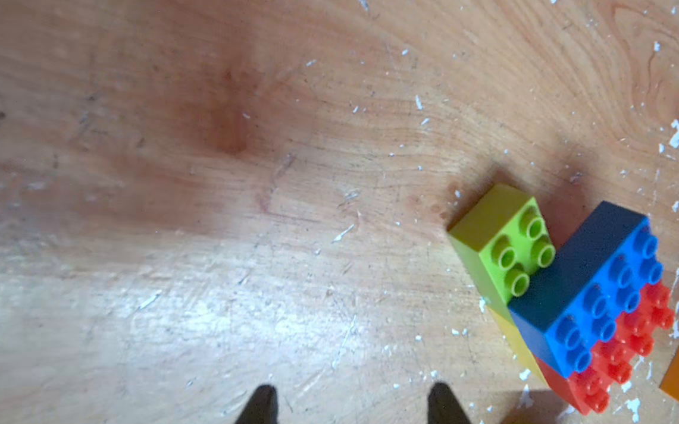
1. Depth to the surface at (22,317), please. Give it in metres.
approximately 0.115 m
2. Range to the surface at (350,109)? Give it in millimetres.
approximately 135 mm
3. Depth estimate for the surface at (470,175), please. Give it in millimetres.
approximately 166 mm
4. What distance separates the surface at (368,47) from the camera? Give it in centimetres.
approximately 13.1 cm
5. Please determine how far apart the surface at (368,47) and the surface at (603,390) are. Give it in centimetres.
approximately 16.9 cm
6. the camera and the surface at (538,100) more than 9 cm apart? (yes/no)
yes
